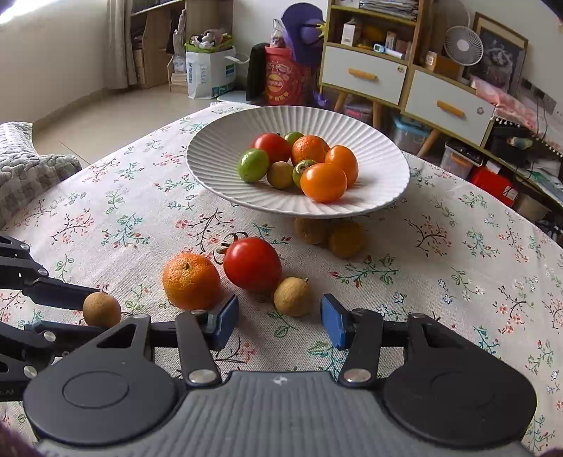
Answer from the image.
Q1. In the real world, how wide is the red tomato near (251, 262)?
A1. 1.4 inches

Q2. In the real world, how wide is the orange tomato near (323, 181)?
A2. 1.4 inches

Q3. The orange tomato near (323, 181) and the white ribbed plate: which is further from the camera?
A3. The white ribbed plate

